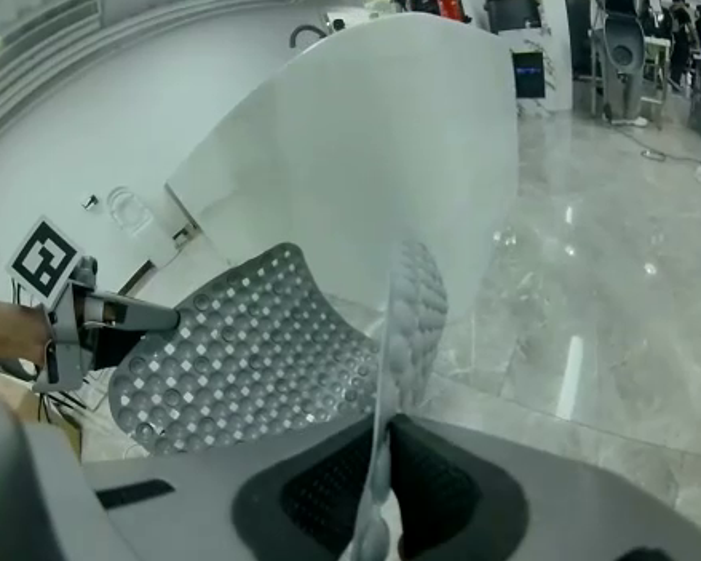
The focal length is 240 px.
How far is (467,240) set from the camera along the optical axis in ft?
1.429

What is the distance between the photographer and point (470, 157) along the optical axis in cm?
36.9

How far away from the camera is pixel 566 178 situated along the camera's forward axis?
0.768 meters

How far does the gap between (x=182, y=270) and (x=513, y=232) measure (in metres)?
2.182

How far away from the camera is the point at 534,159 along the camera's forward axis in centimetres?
98.0

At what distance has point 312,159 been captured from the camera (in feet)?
1.289

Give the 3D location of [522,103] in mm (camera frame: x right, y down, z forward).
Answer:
(1502, -1700, 1600)

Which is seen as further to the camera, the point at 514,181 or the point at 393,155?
the point at 514,181

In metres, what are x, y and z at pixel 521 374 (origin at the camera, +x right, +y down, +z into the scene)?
(0.329, 0.184, 0.374)

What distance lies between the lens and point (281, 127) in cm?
37.8

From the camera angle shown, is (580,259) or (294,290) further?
(580,259)

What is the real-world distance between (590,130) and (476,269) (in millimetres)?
1888

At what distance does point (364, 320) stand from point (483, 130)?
53.9 centimetres

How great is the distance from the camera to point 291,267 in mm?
372

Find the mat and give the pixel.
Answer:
(237, 350)

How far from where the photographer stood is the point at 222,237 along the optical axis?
1147 mm

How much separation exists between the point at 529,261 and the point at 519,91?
7.220 feet
